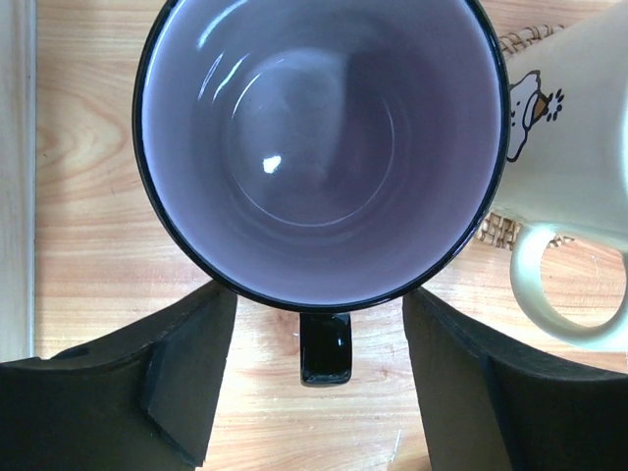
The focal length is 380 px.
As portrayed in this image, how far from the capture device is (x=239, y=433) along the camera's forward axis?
0.209 m

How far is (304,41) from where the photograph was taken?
0.450 ft

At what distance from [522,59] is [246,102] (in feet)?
0.346

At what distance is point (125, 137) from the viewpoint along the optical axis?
0.172 metres

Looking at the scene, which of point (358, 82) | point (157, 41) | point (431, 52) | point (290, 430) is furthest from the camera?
point (290, 430)

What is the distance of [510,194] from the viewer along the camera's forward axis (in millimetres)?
149

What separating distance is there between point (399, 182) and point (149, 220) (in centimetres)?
11.8

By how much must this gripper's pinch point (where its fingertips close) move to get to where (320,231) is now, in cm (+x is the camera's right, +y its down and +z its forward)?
(0.1, -2.2, 0.1)

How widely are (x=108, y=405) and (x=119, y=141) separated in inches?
5.67

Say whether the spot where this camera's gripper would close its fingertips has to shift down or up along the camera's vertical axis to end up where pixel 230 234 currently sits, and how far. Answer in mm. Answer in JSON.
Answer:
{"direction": "up", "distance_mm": 20}

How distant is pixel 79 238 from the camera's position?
7.08 inches

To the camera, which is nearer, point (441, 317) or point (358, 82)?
point (441, 317)

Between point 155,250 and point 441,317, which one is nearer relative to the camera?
point 441,317

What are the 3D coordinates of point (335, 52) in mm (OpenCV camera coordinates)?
(6, -69, 142)

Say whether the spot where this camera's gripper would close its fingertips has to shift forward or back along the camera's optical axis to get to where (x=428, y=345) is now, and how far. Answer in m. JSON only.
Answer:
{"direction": "back", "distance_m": 0.039}

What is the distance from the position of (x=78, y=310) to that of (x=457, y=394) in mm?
181

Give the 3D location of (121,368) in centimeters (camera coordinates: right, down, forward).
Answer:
(-3.4, 2.2, 6.4)

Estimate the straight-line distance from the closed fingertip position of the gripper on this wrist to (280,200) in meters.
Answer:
0.040

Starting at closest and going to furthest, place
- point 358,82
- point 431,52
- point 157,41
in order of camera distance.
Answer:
point 157,41 → point 431,52 → point 358,82

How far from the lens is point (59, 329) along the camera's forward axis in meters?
0.188

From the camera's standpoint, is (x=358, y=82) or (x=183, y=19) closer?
(x=183, y=19)

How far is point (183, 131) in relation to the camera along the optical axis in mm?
106

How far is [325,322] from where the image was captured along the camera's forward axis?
117 millimetres

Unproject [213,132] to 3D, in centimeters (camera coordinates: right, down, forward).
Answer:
(-3.7, -3.7, 13.2)

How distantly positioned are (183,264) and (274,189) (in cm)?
6.3

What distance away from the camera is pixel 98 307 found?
0.188 m

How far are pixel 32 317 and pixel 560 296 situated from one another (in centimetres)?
27.2
